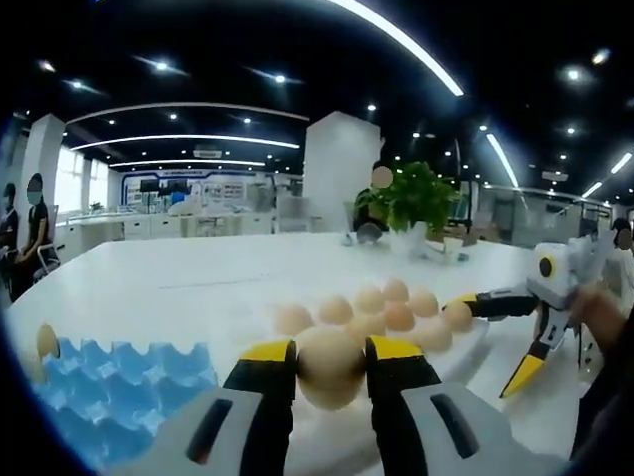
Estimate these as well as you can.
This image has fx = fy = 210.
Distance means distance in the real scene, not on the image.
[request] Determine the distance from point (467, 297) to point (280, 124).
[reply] 4.704 m.
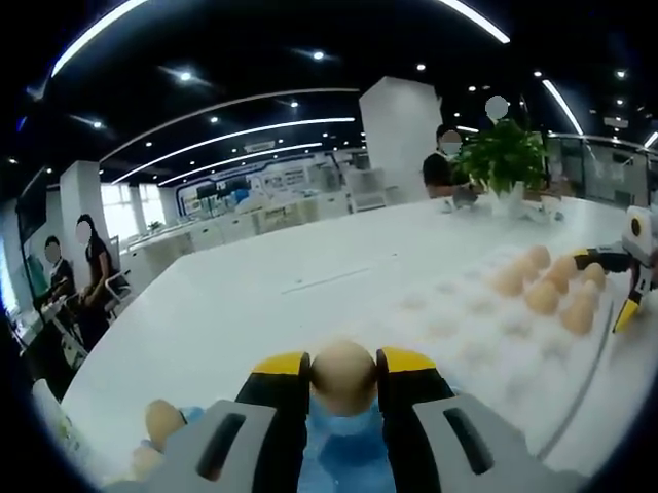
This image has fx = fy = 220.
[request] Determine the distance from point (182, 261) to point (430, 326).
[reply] 0.895 m.
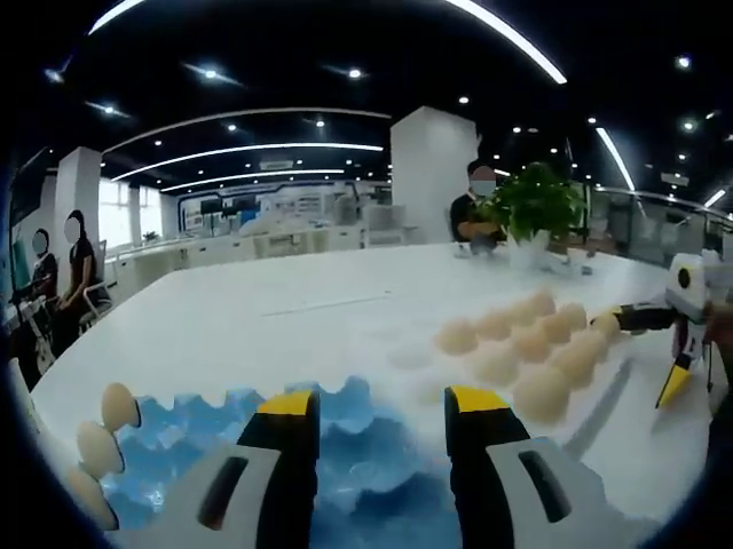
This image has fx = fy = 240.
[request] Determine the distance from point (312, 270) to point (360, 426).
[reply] 0.589 m.
